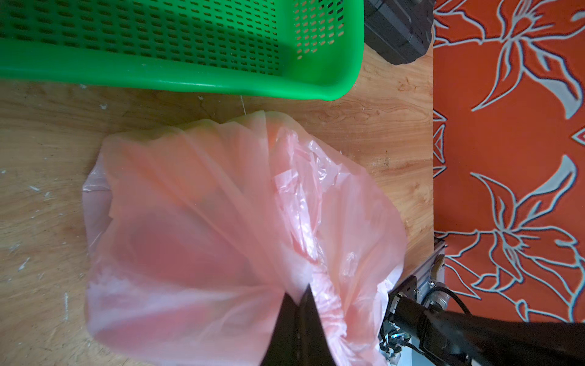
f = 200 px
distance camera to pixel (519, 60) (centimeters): 47.9
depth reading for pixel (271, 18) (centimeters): 25.4
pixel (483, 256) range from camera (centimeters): 58.6
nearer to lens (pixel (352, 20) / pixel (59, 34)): pixel (59, 34)
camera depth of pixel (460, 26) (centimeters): 55.6
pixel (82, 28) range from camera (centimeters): 16.1
